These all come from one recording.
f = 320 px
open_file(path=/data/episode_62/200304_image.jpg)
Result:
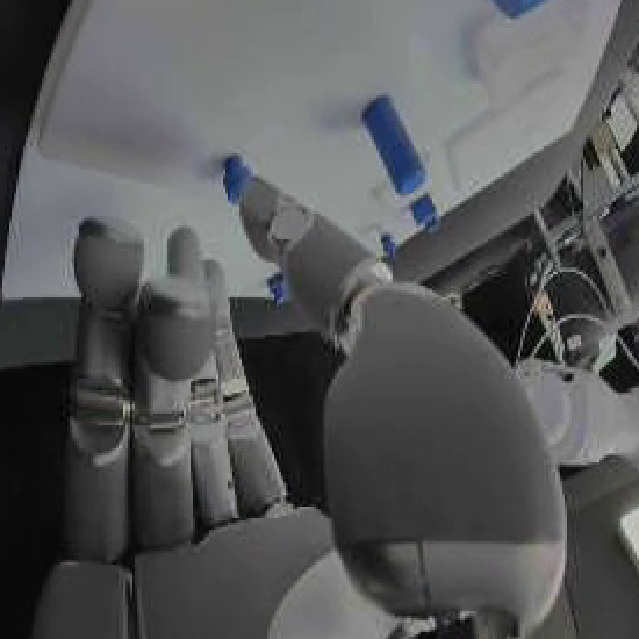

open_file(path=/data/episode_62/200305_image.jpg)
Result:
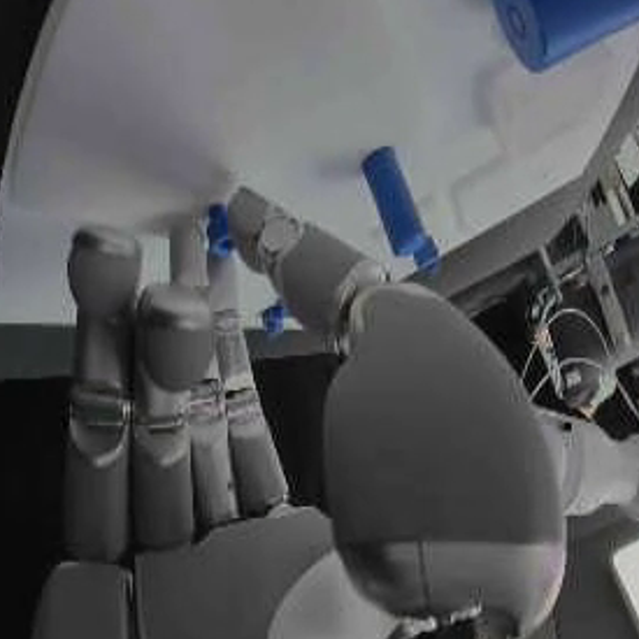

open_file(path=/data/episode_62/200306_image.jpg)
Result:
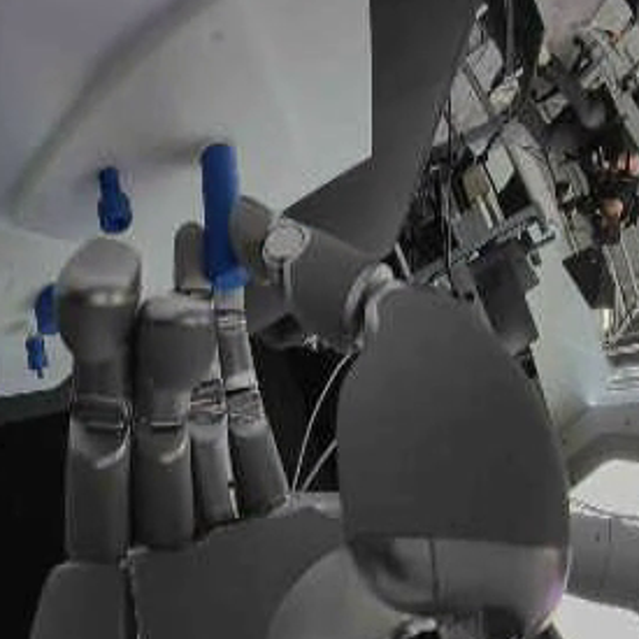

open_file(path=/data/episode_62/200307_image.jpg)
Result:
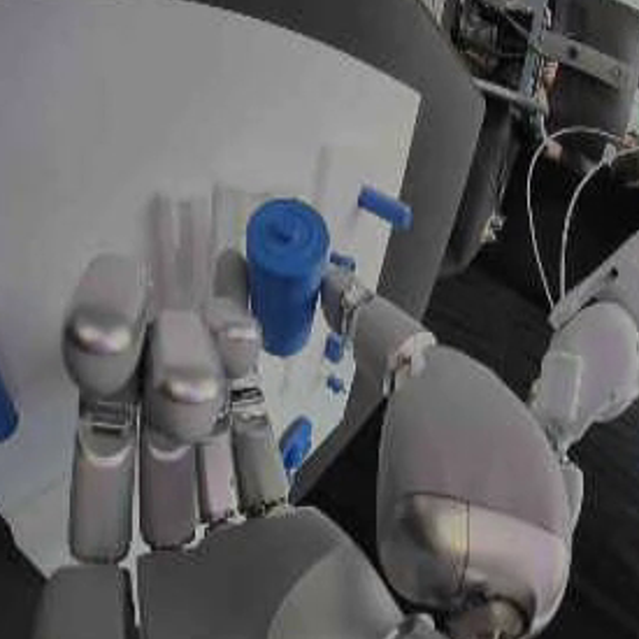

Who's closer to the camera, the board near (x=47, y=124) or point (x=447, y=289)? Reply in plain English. Comparing the board near (x=47, y=124) with point (x=447, y=289), the nearer to the camera is the board near (x=47, y=124).
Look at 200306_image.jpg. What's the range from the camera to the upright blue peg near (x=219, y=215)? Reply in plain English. Judging by eye, the upright blue peg near (x=219, y=215) is 11.8 cm from the camera.
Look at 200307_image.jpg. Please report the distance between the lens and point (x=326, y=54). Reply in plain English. Point (x=326, y=54) appears at a camera distance of 15.8 cm.
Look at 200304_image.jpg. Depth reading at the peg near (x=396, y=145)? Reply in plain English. The distance from the camera to the peg near (x=396, y=145) comes out to 13.2 cm.
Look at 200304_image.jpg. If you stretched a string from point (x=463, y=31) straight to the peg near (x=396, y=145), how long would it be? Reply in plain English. Point (x=463, y=31) and the peg near (x=396, y=145) sit about 6.8 cm from each other.
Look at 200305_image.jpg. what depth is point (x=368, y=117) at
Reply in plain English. Seen from the camera, point (x=368, y=117) lies at a depth of 11.9 cm.
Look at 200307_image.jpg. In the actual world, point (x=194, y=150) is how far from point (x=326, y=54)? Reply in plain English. The actual distance between point (x=194, y=150) and point (x=326, y=54) is close to 9.5 cm.
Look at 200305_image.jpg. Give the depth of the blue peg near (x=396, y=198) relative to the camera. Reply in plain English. The range from the camera to the blue peg near (x=396, y=198) is 12.5 cm.
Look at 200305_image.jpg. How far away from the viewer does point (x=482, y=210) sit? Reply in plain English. The depth of point (x=482, y=210) is 27.2 cm.
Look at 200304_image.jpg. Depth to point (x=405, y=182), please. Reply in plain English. Looking through the camera, point (x=405, y=182) is about 13.2 cm away.
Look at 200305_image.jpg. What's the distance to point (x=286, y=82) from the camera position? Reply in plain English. Point (x=286, y=82) is at a depth of 8.9 cm.
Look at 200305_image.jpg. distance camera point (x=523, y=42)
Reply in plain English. Looking through the camera, point (x=523, y=42) is about 8.3 cm away.
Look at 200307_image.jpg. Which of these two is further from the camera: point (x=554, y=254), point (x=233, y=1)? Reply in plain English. Comparing point (x=554, y=254) with point (x=233, y=1), the object at greater depth is point (x=554, y=254).
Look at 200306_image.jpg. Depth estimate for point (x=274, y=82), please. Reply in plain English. The photo places point (x=274, y=82) at a depth of 12.1 cm.
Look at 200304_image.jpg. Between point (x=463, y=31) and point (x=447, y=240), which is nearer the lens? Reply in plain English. Of point (x=447, y=240) and point (x=463, y=31), the one in front from the camera's view is point (x=463, y=31).
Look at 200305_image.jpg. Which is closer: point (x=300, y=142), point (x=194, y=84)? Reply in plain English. Point (x=300, y=142) and point (x=194, y=84) differ in depth, and the closer of them is point (x=194, y=84).
